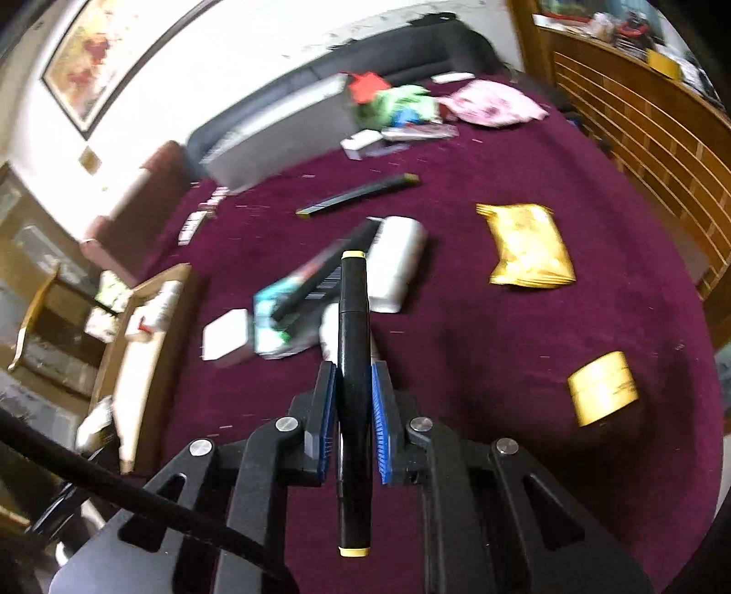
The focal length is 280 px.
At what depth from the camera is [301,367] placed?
0.748 feet

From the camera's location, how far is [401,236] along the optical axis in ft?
0.720

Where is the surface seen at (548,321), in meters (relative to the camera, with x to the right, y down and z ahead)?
(0.138, 0.015, 0.163)

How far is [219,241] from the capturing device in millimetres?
417

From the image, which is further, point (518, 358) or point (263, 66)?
point (263, 66)

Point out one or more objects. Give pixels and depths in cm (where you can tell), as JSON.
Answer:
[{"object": "gold packet", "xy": [526, 247], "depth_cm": 17.3}, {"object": "yellow tape roll", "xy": [603, 389]}]

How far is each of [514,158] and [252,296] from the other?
343 millimetres

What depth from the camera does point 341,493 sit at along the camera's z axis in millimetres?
93

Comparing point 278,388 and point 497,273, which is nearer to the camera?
point 497,273

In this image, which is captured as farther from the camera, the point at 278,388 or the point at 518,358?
the point at 278,388

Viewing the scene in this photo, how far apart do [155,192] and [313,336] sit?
1.670 m

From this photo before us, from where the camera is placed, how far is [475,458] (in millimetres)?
65

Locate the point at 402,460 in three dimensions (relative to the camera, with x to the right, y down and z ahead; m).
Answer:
(0.014, 0.043, 0.066)

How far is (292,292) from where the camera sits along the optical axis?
219mm

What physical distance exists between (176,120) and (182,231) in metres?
1.542

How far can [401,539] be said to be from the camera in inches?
4.99

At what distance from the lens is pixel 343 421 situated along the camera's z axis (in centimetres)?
10.0

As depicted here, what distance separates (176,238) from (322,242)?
1.397 feet
